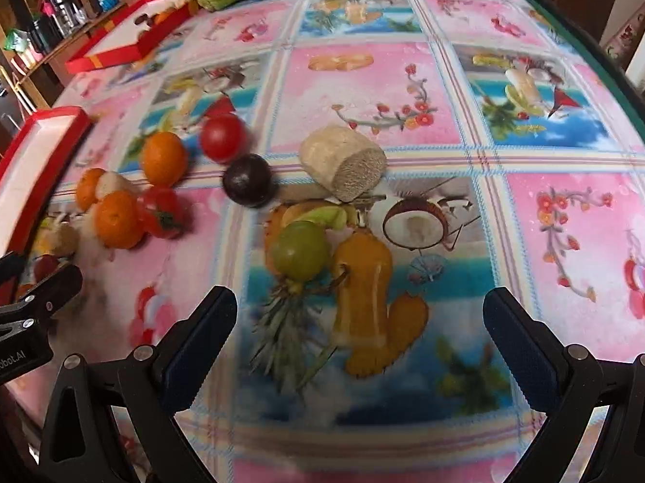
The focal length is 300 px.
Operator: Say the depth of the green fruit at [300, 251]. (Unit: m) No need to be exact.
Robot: 0.13 meters
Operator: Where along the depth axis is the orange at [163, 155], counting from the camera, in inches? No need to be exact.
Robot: 6 inches
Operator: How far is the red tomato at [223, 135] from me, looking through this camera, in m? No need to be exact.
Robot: 0.16 meters
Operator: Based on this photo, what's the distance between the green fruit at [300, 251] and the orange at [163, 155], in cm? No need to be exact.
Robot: 11 centimeters
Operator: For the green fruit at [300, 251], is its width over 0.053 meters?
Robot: nope
